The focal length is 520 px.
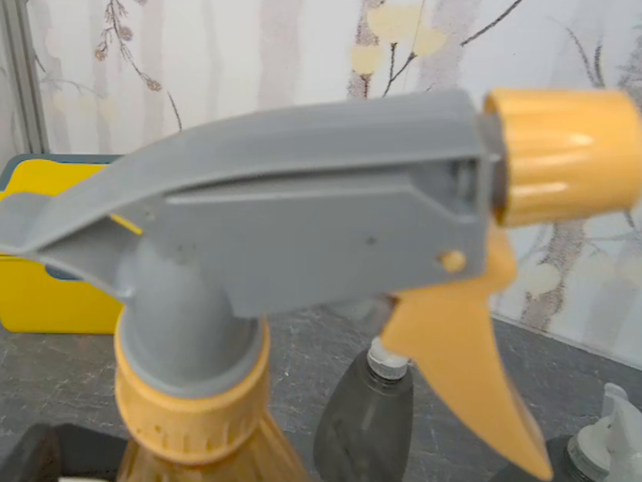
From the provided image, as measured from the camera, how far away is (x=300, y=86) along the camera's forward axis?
2.225 feet

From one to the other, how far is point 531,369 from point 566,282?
0.105m

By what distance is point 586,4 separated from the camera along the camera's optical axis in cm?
56.5

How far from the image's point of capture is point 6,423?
1.706 feet

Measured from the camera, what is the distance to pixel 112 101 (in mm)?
763

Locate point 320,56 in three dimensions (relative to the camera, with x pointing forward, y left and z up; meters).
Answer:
(0.652, 0.002, 0.214)

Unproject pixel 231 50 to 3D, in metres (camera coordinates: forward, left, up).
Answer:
(0.674, 0.118, 0.238)

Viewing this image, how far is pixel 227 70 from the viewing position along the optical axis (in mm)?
691

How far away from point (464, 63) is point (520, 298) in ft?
0.946

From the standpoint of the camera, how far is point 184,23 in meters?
0.666

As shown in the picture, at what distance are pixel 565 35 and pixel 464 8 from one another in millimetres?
96

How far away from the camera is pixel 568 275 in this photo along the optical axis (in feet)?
2.360

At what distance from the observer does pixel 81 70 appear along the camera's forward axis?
746 millimetres

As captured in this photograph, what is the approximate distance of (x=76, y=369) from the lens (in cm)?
58.2

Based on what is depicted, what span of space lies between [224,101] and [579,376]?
1.695ft

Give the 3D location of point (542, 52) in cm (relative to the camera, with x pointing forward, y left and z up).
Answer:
(59.8, -21.9, 18.6)

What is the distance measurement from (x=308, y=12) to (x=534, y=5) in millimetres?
230

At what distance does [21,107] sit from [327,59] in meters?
0.521
